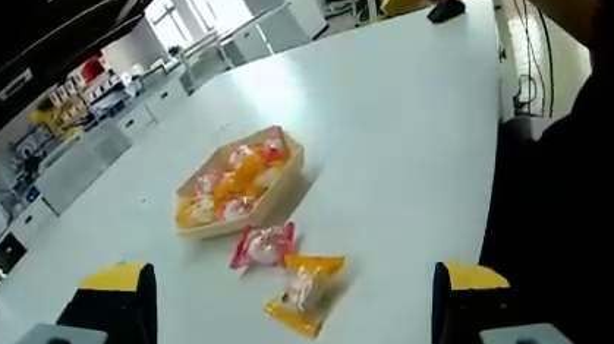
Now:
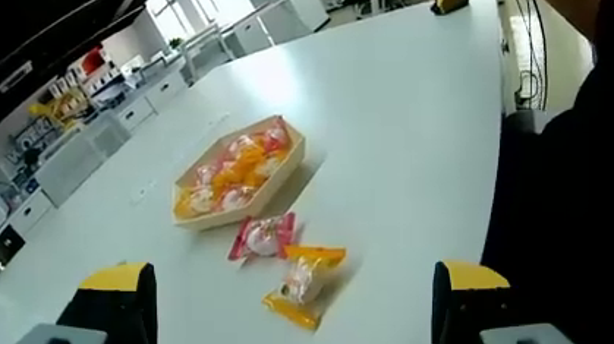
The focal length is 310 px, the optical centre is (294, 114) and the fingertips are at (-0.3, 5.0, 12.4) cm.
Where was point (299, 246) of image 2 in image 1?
[299, 255]
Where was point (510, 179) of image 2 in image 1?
[507, 185]
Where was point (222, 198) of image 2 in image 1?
[222, 208]
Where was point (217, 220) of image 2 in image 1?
[218, 229]
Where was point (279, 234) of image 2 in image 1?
[279, 244]
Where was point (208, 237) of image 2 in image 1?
[210, 246]
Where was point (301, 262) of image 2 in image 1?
[301, 271]
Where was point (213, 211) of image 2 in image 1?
[214, 221]
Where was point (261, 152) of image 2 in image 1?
[261, 162]
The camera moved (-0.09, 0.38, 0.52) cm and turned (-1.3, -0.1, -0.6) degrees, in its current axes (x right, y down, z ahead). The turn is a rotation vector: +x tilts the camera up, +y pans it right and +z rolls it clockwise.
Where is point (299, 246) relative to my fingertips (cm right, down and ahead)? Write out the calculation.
In image 1: (299, 255)
Lens distortion: small
Without the rotation = (299, 255) rotated by (1.3, 0.1, 0.6) degrees = (298, 247)
Shift in x = 298 - 299 = -1 px, too small to triangulate
Depth ≈ 23.7 cm
Right of the camera ≈ 0.4 cm
Down from the camera ≈ 10.7 cm
From the fingertips = (right, down, depth) - fingertips = (0.4, 10.7, 23.7) - (-0.3, 5.0, 12.4) = (0.7, 5.7, 11.3) cm
Between the fingers? no
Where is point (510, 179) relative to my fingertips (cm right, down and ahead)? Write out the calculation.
In image 1: (507, 185)
Lens distortion: too large to triangulate
Depth ≈ 21.7 cm
Right of the camera ≈ 18.8 cm
Down from the camera ≈ 5.6 cm
From the fingertips = (right, down, depth) - fingertips = (18.8, 5.6, 21.7) - (-0.3, 5.0, 12.4) = (19.1, 0.6, 9.3) cm
Between the fingers? no
